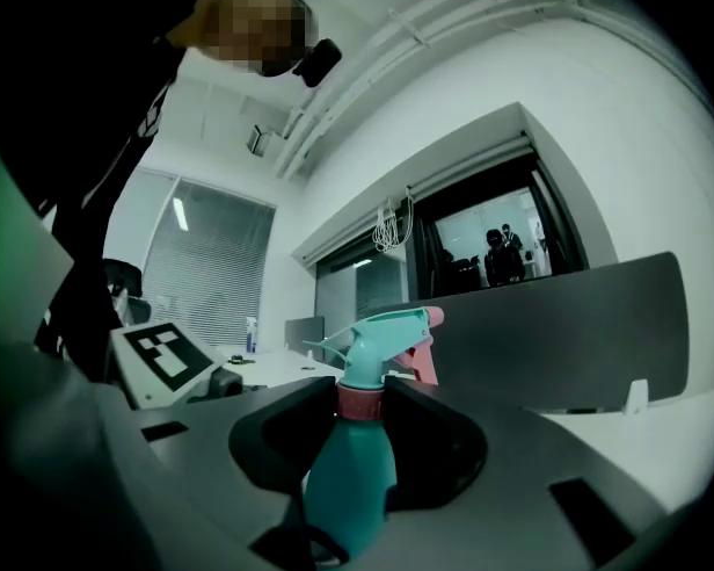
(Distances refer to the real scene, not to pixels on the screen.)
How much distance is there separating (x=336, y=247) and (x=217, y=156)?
74.08 inches

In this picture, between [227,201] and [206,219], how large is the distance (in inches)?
12.06

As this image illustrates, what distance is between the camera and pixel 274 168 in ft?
5.96

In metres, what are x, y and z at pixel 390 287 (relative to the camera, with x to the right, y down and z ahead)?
(0.230, 0.012, 1.214)

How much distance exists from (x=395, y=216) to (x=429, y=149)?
45.1cm

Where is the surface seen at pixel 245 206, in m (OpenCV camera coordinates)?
(-1.231, -0.883, 1.671)

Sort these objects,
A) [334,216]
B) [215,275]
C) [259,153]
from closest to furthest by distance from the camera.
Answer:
[334,216], [215,275], [259,153]

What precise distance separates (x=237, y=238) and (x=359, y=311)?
4.783 ft

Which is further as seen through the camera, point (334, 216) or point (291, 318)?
point (291, 318)

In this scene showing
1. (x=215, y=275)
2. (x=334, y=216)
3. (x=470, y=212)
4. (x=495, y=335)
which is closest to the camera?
(x=495, y=335)

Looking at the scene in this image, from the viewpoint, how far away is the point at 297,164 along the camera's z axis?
177.2 centimetres

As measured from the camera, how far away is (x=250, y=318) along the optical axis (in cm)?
108.1

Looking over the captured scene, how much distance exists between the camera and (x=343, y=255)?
1.73 m

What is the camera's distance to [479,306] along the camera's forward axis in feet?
1.04

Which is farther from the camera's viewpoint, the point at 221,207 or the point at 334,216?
the point at 221,207

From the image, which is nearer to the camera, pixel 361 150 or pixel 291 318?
pixel 361 150

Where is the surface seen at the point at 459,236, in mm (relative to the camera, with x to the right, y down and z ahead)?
(605, -295, 938)

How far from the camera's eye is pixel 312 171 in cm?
199.3

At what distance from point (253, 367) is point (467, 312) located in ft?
2.76

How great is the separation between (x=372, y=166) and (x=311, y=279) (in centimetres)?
138.6

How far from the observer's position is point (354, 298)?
4.907 feet

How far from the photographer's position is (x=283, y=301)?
1801 millimetres

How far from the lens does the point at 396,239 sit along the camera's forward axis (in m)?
1.03
